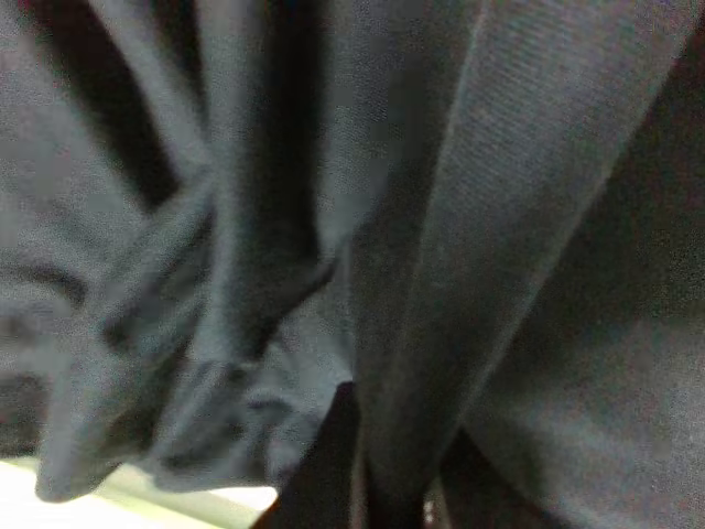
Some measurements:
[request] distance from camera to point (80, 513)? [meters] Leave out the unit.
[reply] 0.261
